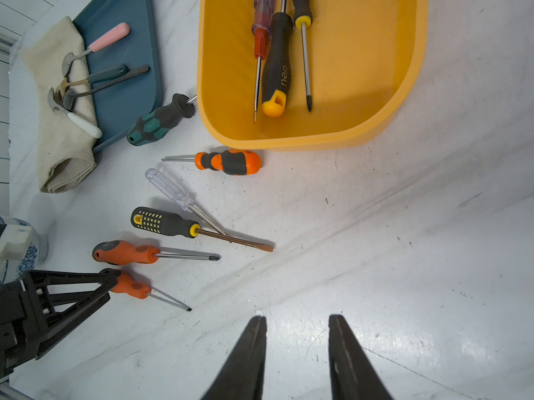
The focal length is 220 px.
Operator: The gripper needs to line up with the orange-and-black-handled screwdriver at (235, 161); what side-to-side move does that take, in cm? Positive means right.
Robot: -6.1
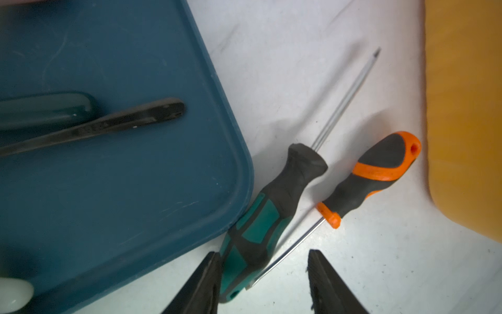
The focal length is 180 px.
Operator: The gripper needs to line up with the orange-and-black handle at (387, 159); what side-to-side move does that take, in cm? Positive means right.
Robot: 8.1
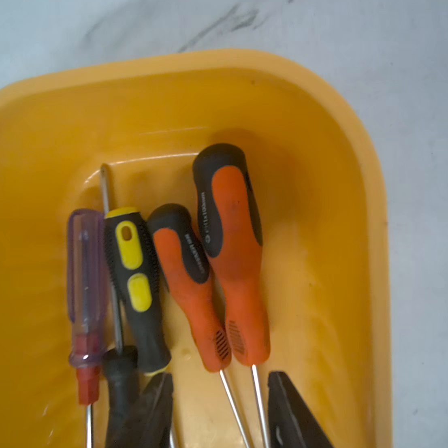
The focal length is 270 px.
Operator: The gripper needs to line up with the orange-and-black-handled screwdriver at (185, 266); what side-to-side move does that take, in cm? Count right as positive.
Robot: -1.7
